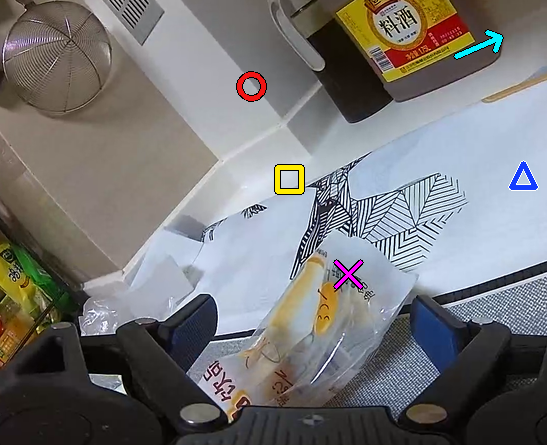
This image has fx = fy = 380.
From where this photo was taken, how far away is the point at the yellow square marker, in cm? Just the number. 46.9
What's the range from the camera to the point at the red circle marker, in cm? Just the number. 45.2
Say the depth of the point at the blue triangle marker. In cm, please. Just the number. 14.8
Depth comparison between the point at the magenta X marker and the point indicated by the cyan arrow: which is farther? point indicated by the cyan arrow
